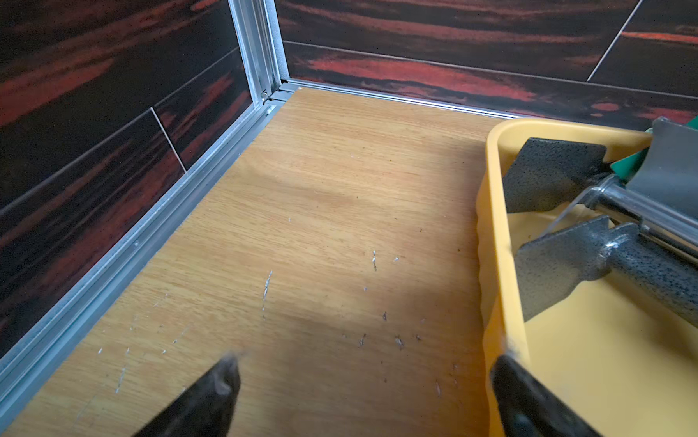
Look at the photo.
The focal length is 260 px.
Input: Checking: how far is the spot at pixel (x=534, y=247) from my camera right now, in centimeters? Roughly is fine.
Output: The camera is 14 cm from the spot at pixel (x=534, y=247).
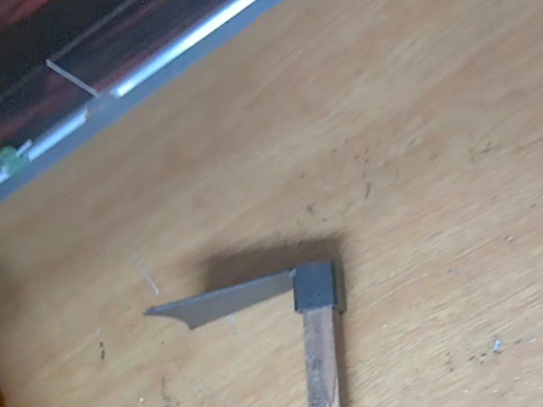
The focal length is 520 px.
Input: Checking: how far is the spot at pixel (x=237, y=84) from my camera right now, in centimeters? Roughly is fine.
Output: The camera is 47 cm from the spot at pixel (x=237, y=84).
